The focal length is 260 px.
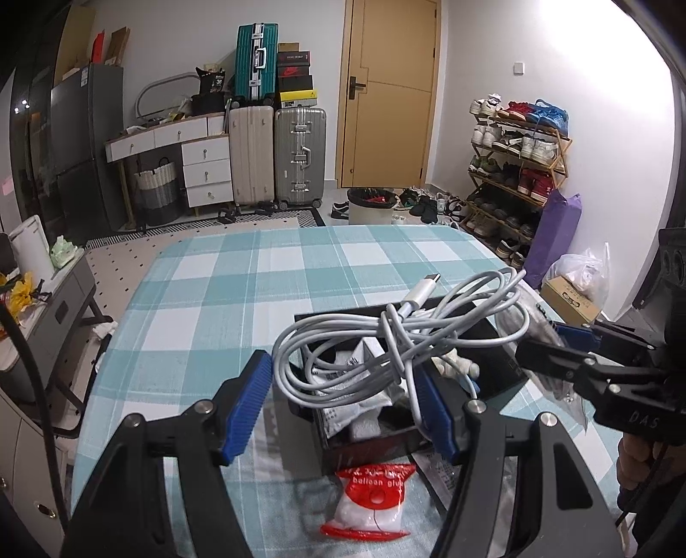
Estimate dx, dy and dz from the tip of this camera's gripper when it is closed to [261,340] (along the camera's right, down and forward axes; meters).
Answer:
(-0.091, 0.028, 0.157)

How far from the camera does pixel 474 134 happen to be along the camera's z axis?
1.36 metres

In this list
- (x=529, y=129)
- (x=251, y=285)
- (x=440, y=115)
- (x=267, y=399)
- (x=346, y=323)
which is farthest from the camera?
(x=440, y=115)

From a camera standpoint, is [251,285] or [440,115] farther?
[440,115]

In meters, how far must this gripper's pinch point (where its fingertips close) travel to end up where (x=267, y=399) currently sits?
0.14

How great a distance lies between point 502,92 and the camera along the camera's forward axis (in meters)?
1.26

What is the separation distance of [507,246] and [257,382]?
5.517ft

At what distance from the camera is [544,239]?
1065 mm

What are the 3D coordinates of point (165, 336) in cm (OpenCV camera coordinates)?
(-22.0, 6.4, 27.1)

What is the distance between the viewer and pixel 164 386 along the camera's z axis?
8.52 inches

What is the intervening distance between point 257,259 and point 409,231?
1.082ft

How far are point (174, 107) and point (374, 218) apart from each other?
5.244 feet

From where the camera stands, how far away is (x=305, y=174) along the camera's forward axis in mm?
1702

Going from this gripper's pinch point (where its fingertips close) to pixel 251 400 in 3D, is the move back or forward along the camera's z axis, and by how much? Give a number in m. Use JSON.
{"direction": "back", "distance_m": 0.043}

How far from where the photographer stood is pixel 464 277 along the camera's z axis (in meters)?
0.42

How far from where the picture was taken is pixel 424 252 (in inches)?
19.11

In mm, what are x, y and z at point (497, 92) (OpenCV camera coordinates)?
(1154, -1431, 1303)

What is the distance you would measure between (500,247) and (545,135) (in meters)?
0.78

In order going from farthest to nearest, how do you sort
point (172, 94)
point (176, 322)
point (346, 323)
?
point (172, 94)
point (176, 322)
point (346, 323)

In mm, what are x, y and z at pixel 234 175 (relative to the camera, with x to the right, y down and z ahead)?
(-737, -754, 1598)

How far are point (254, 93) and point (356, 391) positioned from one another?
6.123ft

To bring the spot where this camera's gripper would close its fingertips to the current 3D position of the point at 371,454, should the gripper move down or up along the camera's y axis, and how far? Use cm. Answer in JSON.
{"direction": "down", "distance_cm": 8.2}

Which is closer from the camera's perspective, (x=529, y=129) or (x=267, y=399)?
(x=267, y=399)

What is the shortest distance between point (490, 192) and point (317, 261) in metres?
1.66

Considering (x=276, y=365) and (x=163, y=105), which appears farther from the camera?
(x=163, y=105)

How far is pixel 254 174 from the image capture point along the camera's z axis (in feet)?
5.34

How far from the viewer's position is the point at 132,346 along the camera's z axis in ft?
0.81
